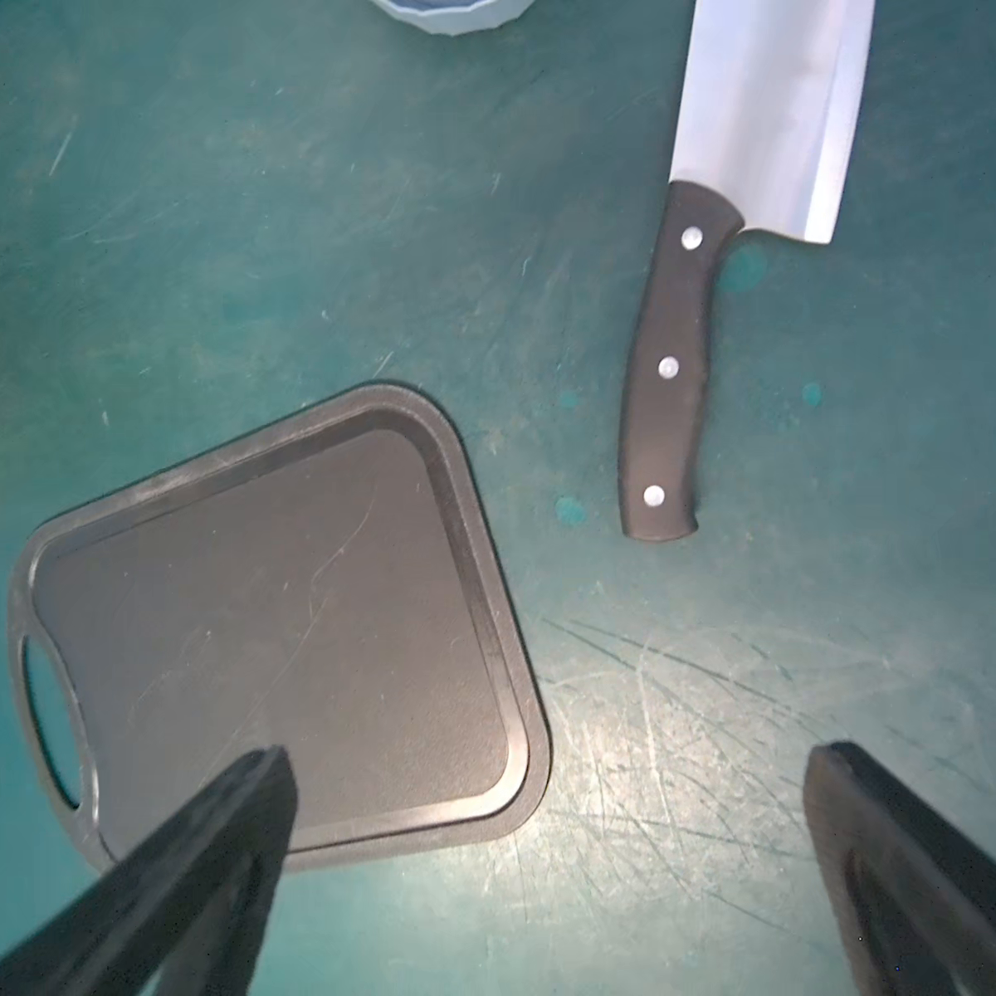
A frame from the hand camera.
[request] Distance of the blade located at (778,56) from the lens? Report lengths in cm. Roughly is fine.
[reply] Around 21cm
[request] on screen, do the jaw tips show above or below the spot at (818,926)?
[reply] Above
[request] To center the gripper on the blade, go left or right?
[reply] Right
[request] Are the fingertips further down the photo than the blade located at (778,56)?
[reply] Yes
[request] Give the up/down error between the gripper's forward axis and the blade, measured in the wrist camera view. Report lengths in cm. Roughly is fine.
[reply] 13cm up
